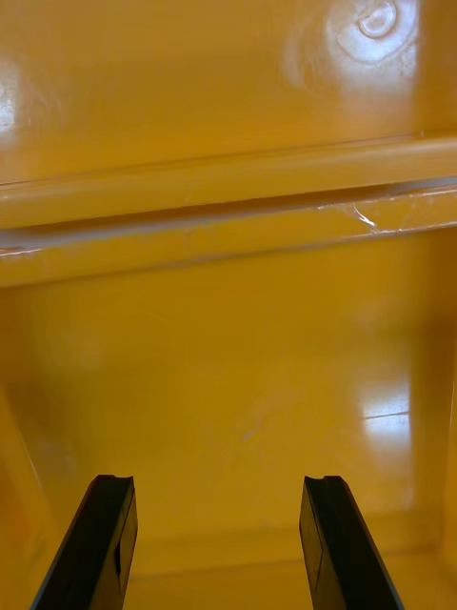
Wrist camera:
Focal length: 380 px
As seen in the photo, which lies farther from the camera: the spot at pixel (142, 213) or the spot at pixel (157, 568)?
Answer:
The spot at pixel (157, 568) is the more distant one.
how far is the spot at pixel (130, 246) from the spot at pixel (397, 44) in real life
Answer:
The distance is about 6.6 inches.
Under 11 inches from the camera, the spot at pixel (285, 165)? (Y/N)
Answer:
Y.
